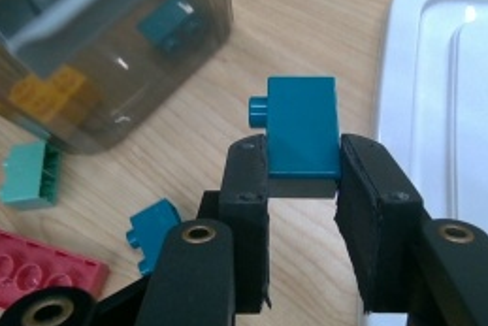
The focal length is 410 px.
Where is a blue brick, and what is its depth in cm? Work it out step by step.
Location: (29, 191)
Edges: (26, 207), (33, 143)
Apparent size = sqrt((33 - 26)^2 + (207 - 143)^2) = 64 px
Actual size: about 3.3 cm
Distance = focal length * actual size / apparent size = 410 * 3.3 / 64 = 21.1 cm
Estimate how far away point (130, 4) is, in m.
0.12
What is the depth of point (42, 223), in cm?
20.8
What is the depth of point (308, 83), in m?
0.13
